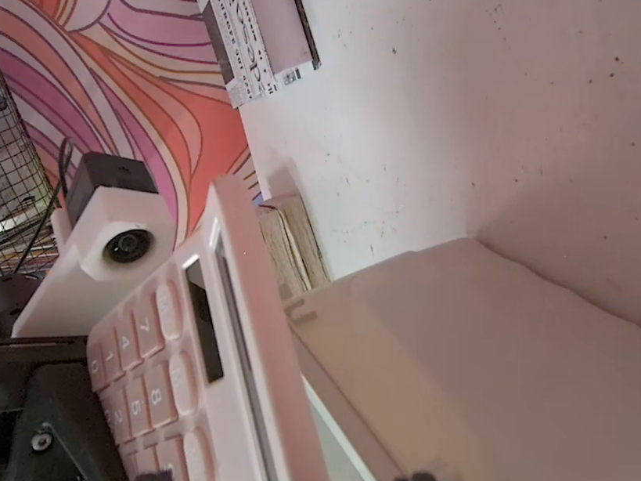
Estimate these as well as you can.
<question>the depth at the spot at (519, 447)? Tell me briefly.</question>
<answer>The spot at (519, 447) is at a depth of 19.2 centimeters.</answer>
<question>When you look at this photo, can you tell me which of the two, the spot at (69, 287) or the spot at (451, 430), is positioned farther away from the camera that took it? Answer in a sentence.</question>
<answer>Of the spot at (69, 287) and the spot at (451, 430), the more distant from the viewpoint is the spot at (69, 287).</answer>
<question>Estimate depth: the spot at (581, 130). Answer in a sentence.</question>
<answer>From where the picture was taken, the spot at (581, 130) is about 23.4 centimeters away.</answer>
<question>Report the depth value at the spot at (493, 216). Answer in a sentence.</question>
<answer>The image puts the spot at (493, 216) at a depth of 31.3 centimeters.</answer>
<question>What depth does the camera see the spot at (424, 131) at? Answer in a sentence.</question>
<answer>The camera is separated from the spot at (424, 131) by 34.4 centimeters.</answer>
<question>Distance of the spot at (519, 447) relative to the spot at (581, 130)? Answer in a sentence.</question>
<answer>The Euclidean distance from the spot at (581, 130) to the spot at (519, 447) measures 12.8 centimeters.</answer>
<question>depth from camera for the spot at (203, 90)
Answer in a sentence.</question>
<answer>The camera sees the spot at (203, 90) at a depth of 74.4 centimeters.</answer>
